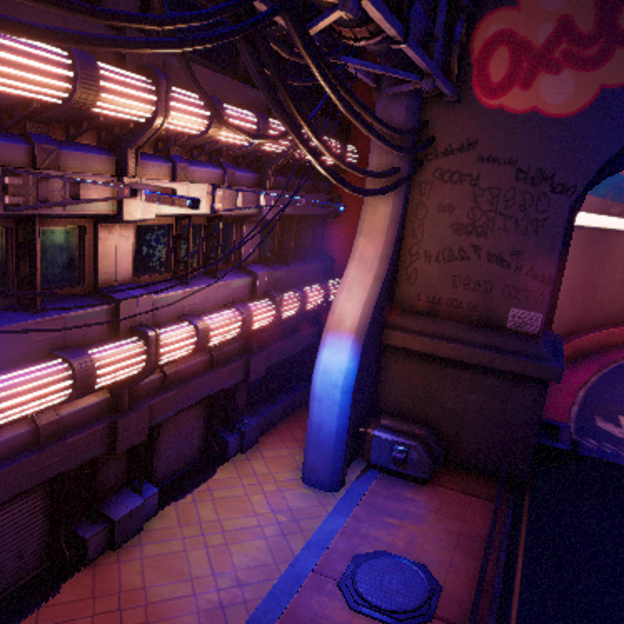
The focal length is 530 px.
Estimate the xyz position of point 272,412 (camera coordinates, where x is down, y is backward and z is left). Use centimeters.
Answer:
(333, -1767, 122)

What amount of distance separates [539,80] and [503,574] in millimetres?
12549

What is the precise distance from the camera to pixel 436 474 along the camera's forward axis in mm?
15811

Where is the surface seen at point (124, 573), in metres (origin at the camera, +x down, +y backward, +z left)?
(5.25, -11.02, 3.72)

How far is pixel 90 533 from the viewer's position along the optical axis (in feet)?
36.5

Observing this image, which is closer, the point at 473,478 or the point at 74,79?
the point at 74,79

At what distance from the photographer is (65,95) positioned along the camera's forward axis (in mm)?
8086

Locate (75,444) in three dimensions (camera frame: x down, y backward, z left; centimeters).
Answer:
(245, -1022, 430)

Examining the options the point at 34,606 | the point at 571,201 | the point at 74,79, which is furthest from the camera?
the point at 571,201

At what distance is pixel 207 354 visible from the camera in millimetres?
14156

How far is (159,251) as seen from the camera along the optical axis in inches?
484

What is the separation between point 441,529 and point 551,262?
7868 mm

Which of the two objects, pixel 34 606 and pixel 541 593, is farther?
pixel 541 593

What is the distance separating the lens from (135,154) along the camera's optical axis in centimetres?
1021

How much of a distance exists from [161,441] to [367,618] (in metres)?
6.40

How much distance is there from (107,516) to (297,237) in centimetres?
1004

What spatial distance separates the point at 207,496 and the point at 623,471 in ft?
45.4

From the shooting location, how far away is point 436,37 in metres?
11.7

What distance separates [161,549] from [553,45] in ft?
51.4

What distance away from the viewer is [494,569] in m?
11.9

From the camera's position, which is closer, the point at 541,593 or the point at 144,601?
the point at 144,601

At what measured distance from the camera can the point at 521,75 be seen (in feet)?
46.5

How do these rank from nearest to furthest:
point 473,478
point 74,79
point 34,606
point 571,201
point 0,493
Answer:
point 74,79 → point 0,493 → point 34,606 → point 571,201 → point 473,478
